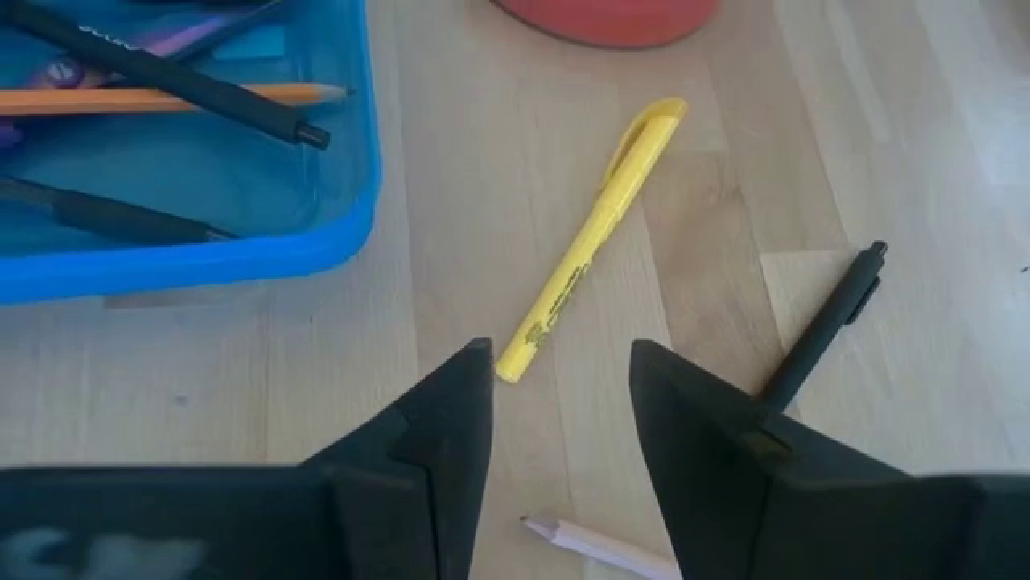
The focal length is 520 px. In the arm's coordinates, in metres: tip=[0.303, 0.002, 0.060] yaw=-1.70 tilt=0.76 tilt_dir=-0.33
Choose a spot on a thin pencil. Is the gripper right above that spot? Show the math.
Thin pencil: at (570, 537)
Spot straight below the gripper: (507, 423)
Gap right in the picture ≈ 0.021 m
Gap up in the picture ≈ -0.034 m
Picture right, in the arm's axes = (cos(yaw), sin(yaw)) = (cos(-1.70), sin(-1.70)) = (-0.129, -0.992)
Picture up, in the arm's axes = (-sin(yaw), cos(yaw)) = (0.992, -0.129)
Move = gap right × picture right + gap up × picture up = 0.021 × (-0.129, -0.992) + (-0.034) × (0.992, -0.129) = (-0.036, -0.016) m
Target = tip + move = (0.303, 0.002) + (-0.036, -0.016) = (0.267, -0.014) m
Length of the move = √((-0.036)² + (-0.016)²) = 0.039 m
Lined up (within 0.02 m)? 0.039 ≥ 0.02, so no
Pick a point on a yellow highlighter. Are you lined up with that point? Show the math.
Yellow highlighter: at (646, 139)
Spot straight below the gripper: (507, 423)
Gap right in the picture ≈ 0.053 m
Gap up in the picture ≈ 0.111 m
Picture right, in the arm's axes = (cos(yaw), sin(yaw)) = (cos(-1.70), sin(-1.70)) = (-0.129, -0.992)
Picture up, in the arm's axes = (-sin(yaw), cos(yaw)) = (0.992, -0.129)
Move = gap right × picture right + gap up × picture up = 0.053 × (-0.129, -0.992) + 0.111 × (0.992, -0.129) = (0.103, -0.067) m
Target = tip + move = (0.303, 0.002) + (0.103, -0.067) = (0.406, -0.065) m
Length of the move = √(0.103² + (-0.067)²) = 0.123 m
Lined up (within 0.02 m)? 0.123 ≥ 0.02, so no
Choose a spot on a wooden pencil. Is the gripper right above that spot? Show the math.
Wooden pencil: at (52, 102)
Spot straight below the gripper: (507, 423)
Gap right in the picture ≈ -0.146 m
Gap up in the picture ≈ 0.089 m
Picture right, in the arm's axes = (cos(yaw), sin(yaw)) = (cos(-1.70), sin(-1.70)) = (-0.129, -0.992)
Picture up, in the arm's axes = (-sin(yaw), cos(yaw)) = (0.992, -0.129)
Move = gap right × picture right + gap up × picture up = -0.146 × (-0.129, -0.992) + 0.089 × (0.992, -0.129) = (0.107, 0.133) m
Target = tip + move = (0.303, 0.002) + (0.107, 0.133) = (0.410, 0.135) m
Length of the move = √(0.107² + 0.133²) = 0.171 m
Lined up (within 0.02 m)? 0.171 ≥ 0.02, so no
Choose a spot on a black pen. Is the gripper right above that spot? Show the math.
Black pen: at (860, 282)
Spot straight below the gripper: (507, 423)
Gap right in the picture ≈ 0.145 m
Gap up in the picture ≈ 0.059 m
Picture right, in the arm's axes = (cos(yaw), sin(yaw)) = (cos(-1.70), sin(-1.70)) = (-0.129, -0.992)
Picture up, in the arm's axes = (-sin(yaw), cos(yaw)) = (0.992, -0.129)
Move = gap right × picture right + gap up × picture up = 0.145 × (-0.129, -0.992) + 0.059 × (0.992, -0.129) = (0.040, -0.151) m
Target = tip + move = (0.303, 0.002) + (0.040, -0.151) = (0.343, -0.149) m
Length of the move = √(0.040² + (-0.151)²) = 0.156 m
Lined up (within 0.02 m)? 0.156 ≥ 0.02, so no
